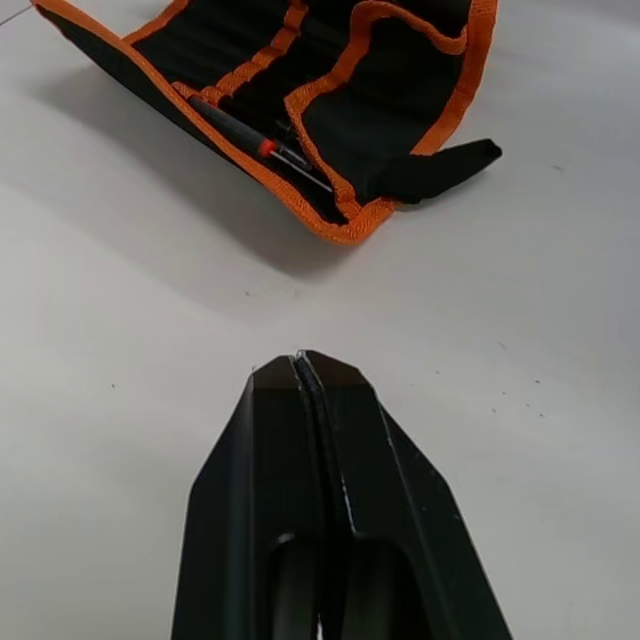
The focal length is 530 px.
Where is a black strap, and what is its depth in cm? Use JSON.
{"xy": [432, 166], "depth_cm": 21.4}
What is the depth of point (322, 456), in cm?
6.7
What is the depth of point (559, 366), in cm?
17.5
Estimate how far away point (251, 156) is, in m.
0.207
